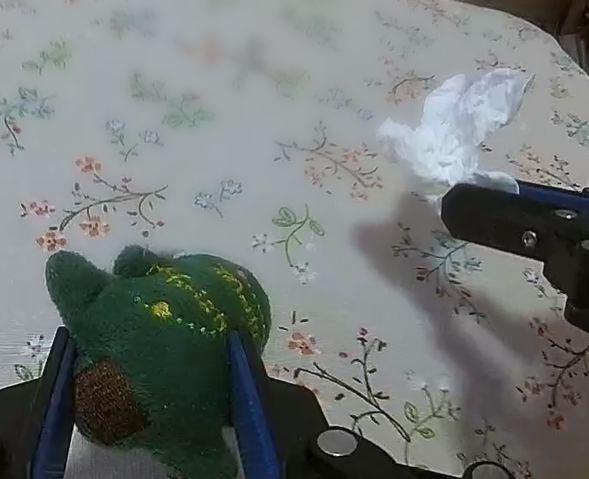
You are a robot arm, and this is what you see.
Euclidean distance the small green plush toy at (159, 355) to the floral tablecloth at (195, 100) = 18.3 cm.
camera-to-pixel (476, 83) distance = 19.1 cm.
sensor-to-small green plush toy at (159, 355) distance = 10.1 cm.
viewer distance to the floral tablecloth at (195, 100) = 25.6 cm.
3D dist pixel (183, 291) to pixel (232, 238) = 9.2 cm.
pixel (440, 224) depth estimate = 24.4 cm.
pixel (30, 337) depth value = 15.3 cm.
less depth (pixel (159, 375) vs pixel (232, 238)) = Pixel (159, 375).
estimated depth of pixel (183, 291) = 11.5 cm.
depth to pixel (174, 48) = 28.3 cm.
